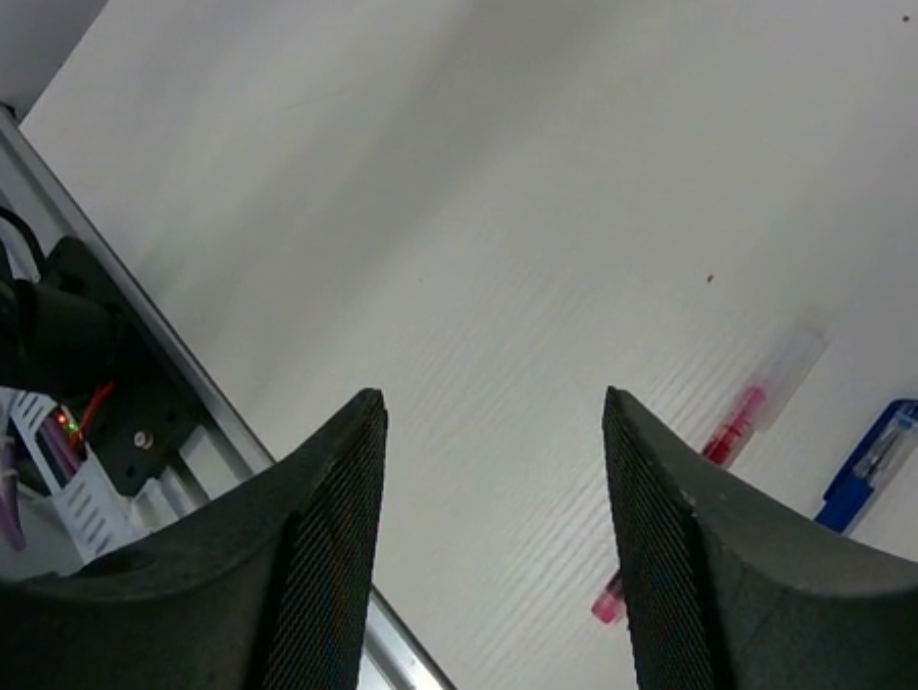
**Question:** Starting at the middle of the photo, does the path to the red pen located at [757, 407] head away from or towards the right border?
**Answer:** Towards

**Question:** Is the claim 'the red pen located at [757, 407] is not on the left side of the photo' correct?
**Answer:** Yes

**Question:** Splitting the image down the middle and listing items per half, on which half's list, left or right, does the blue pen located at [894, 437] not appear?
**Answer:** Left

